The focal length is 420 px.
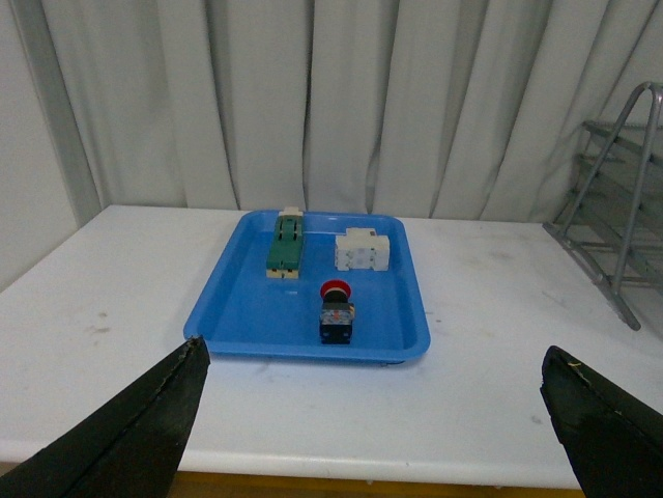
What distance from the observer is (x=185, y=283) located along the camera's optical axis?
561mm

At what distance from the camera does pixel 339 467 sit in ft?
1.139

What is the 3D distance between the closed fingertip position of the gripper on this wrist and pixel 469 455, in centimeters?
31.5

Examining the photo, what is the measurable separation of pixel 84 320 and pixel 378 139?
48.6 cm

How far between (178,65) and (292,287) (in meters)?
0.361

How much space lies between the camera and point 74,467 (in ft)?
0.199

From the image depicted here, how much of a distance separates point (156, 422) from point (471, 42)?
0.647 metres

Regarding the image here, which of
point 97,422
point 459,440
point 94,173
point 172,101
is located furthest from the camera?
point 94,173

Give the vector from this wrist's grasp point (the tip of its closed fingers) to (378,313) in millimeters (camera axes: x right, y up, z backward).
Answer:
(50, -51, -413)

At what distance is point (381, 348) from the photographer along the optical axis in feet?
1.518

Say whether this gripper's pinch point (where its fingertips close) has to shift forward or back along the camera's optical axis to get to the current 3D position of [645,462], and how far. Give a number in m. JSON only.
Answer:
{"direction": "back", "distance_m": 0.031}

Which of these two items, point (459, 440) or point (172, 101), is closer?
point (459, 440)

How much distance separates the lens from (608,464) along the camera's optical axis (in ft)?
0.258

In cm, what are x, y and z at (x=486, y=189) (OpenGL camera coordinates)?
(26.5, 11.2, -70.5)

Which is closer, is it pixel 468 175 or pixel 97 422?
pixel 97 422

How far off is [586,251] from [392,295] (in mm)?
328

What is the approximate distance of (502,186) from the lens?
692mm

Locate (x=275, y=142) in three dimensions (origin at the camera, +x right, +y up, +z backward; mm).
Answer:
(-90, 180, -660)

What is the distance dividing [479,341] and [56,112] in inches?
26.87

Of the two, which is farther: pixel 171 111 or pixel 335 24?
pixel 171 111

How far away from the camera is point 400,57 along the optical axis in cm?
58.3

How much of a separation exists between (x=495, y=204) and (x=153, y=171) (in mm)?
588

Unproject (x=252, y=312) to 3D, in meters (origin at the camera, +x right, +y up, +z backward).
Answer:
(-0.097, -0.071, -0.509)

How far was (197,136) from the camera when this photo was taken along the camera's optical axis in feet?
2.147

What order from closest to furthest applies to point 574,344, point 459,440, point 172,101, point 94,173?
point 459,440, point 574,344, point 172,101, point 94,173

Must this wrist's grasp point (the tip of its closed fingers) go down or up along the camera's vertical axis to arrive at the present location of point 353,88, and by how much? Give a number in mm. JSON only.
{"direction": "up", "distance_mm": 266}

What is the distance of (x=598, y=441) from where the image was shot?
0.266ft
